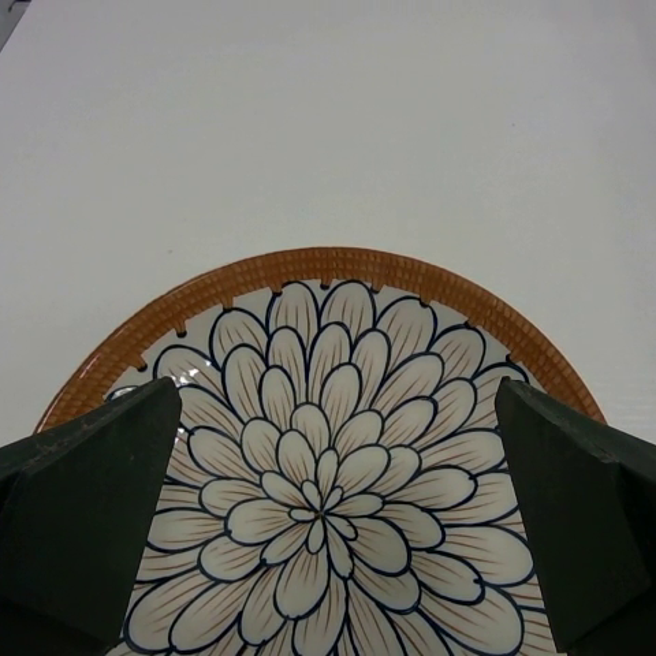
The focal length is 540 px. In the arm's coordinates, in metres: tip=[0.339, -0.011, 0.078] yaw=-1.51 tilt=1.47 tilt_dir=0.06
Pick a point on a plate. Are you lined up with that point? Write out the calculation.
Plate: at (339, 518)
Where the gripper would land, going straight down: (345, 474)
Error right in the image ≈ -0.002 m
Error up in the image ≈ -0.016 m
Image right, in the arm's axes = (cos(yaw), sin(yaw)) = (cos(-1.51), sin(-1.51)) = (0.061, -0.998)
Image up, in the arm's axes = (-sin(yaw), cos(yaw)) = (0.998, 0.061)
Move = error right · image right + error up · image up = -0.002 · (0.061, -0.998) + (-0.016) · (0.998, 0.061) = (-0.016, 0.001) m
Target = tip + move = (0.339, -0.011) + (-0.016, 0.001) = (0.323, -0.010) m
Length of the move = √((-0.016)² + 0.001²) = 0.016 m
Lined up (within 0.02 m)? 0.016 < 0.02, so yes
